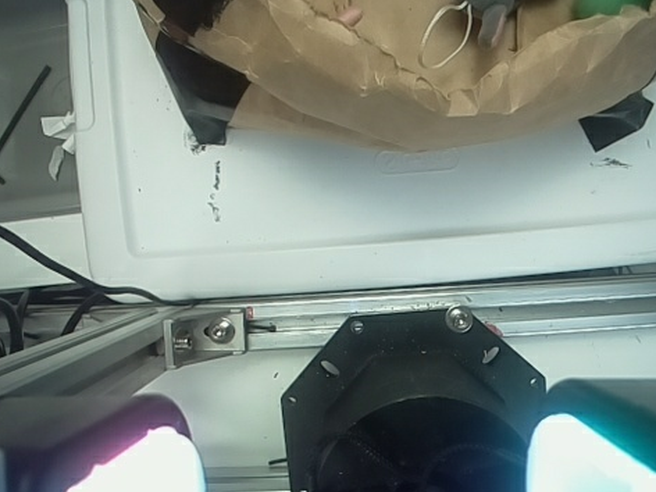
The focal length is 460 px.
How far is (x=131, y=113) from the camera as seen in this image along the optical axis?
0.294 metres

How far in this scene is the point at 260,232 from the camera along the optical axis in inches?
11.02

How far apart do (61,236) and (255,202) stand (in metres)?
0.131

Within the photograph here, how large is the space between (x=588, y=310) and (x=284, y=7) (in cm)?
22.8

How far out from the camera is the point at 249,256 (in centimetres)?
27.9

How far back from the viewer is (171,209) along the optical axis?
0.940 ft

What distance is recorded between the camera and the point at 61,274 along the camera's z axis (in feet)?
0.949

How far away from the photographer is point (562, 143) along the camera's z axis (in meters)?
0.264

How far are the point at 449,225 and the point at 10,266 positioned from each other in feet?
0.936

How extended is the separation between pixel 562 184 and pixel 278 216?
0.555 feet

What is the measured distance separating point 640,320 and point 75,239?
1.153ft

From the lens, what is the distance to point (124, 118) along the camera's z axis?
0.295 meters

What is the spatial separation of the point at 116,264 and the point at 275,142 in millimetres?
125

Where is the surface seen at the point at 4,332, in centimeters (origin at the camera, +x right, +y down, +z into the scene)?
(-21.5, 5.7, 29.8)

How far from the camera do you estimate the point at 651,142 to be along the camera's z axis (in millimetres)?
258

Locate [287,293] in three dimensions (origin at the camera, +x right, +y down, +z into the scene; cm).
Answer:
(-2.5, 2.9, 27.7)

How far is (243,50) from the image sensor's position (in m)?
0.175

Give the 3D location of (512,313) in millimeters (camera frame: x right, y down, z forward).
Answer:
(107, 39, 261)
